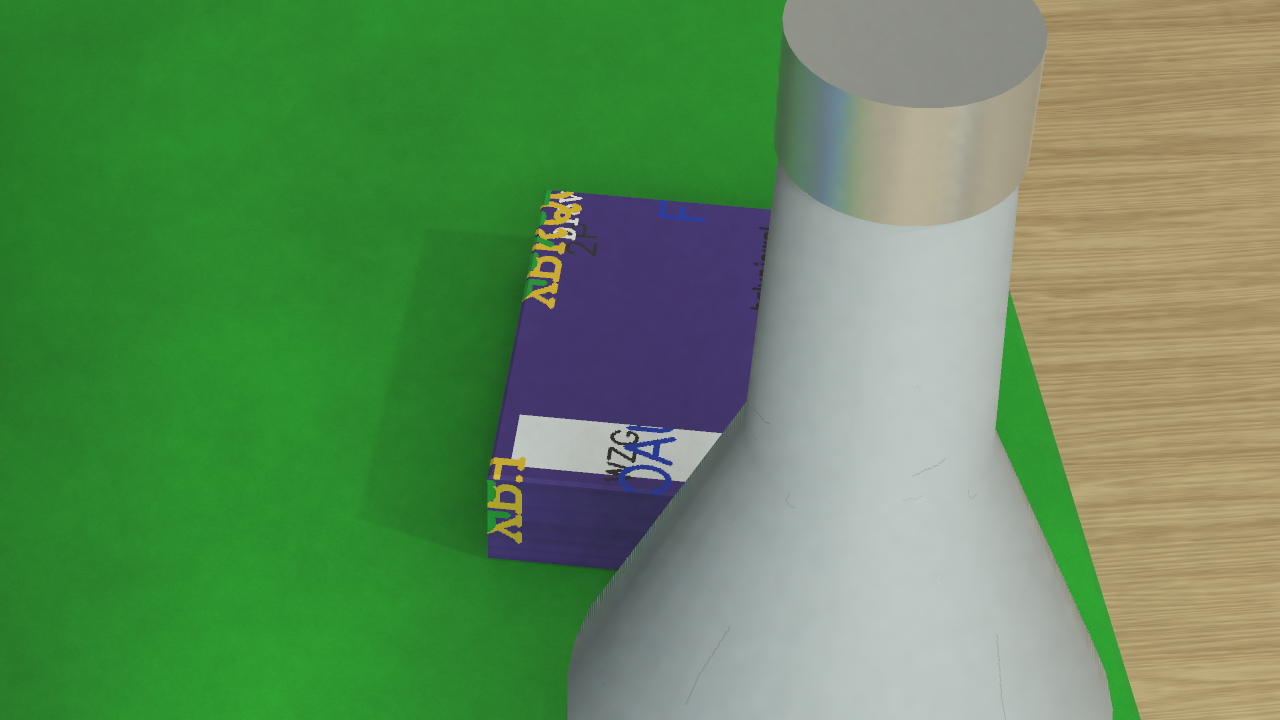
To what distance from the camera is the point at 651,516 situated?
2.216 feet

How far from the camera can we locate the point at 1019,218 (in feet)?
6.859

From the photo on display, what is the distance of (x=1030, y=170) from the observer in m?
2.129

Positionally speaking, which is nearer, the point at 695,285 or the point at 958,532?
the point at 958,532

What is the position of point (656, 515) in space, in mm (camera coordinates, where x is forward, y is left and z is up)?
(675, -4, -35)

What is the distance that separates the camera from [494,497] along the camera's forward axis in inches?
26.63

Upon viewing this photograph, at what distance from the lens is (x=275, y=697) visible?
2.162ft

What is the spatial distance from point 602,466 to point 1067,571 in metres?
0.111

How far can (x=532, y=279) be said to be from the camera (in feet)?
2.364

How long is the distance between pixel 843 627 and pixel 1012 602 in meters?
0.024

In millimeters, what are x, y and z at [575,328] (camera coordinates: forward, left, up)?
(708, 15, 7)

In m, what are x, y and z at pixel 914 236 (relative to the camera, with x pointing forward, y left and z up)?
(0.344, -0.031, 0.014)

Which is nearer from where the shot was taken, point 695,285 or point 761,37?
point 695,285

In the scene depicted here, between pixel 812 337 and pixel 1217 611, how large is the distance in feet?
4.960

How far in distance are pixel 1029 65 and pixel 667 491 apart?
1.119ft

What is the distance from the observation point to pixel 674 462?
0.677m

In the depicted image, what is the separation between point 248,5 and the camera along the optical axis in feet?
2.764

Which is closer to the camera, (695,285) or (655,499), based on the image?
(655,499)

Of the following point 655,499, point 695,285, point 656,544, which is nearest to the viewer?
point 656,544

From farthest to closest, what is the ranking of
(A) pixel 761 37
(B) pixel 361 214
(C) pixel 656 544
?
(A) pixel 761 37
(B) pixel 361 214
(C) pixel 656 544

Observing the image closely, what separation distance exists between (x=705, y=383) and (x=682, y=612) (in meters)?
0.305

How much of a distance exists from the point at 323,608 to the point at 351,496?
35 millimetres

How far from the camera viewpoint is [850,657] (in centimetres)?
38.0
